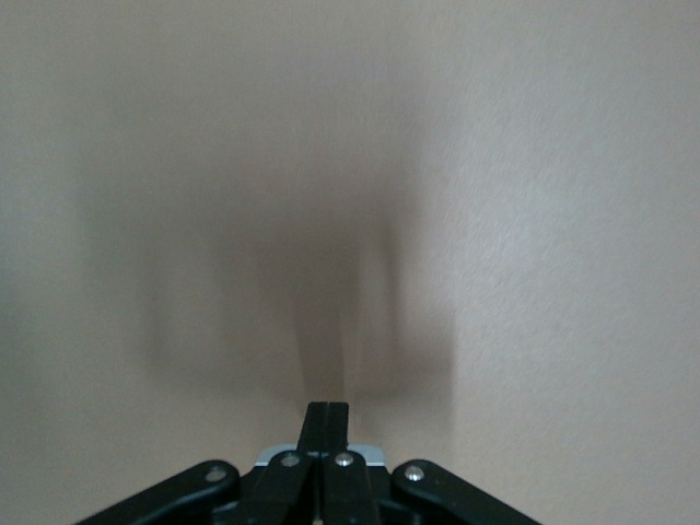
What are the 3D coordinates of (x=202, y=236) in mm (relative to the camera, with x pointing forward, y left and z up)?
(147, 52, 11)

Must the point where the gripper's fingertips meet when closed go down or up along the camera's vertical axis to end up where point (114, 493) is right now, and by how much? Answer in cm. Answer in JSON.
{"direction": "down", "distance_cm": 2.7}

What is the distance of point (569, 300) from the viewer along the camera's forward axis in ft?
0.453

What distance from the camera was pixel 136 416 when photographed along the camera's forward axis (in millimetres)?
159

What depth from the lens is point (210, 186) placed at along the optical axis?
0.144 meters

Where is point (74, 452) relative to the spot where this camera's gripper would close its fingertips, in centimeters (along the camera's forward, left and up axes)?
(0.0, 9.9, -1.0)

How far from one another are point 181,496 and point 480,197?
118mm

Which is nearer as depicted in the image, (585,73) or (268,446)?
(585,73)

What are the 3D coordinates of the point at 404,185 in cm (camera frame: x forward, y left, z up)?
(13.8, -1.6, 2.7)

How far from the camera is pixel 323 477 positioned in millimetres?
109

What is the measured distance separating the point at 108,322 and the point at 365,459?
105 millimetres

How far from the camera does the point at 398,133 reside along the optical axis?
13.5 centimetres

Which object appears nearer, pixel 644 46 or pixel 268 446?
pixel 644 46

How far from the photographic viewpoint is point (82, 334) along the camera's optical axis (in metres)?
0.156

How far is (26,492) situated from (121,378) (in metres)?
0.067

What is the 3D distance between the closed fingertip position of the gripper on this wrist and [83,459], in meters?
0.096

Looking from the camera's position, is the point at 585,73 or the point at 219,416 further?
the point at 219,416

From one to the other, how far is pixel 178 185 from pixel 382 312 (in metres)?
0.082

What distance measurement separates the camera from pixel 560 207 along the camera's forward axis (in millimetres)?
134

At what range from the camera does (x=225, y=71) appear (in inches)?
5.44

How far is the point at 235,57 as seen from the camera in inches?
5.40

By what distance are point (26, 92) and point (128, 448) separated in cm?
13.4

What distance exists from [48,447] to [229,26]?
171mm

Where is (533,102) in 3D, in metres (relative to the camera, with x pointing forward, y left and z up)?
(0.130, -0.056, 0.051)

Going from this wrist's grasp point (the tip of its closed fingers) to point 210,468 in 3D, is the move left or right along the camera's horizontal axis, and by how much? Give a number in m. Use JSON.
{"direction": "left", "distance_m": 0.027}
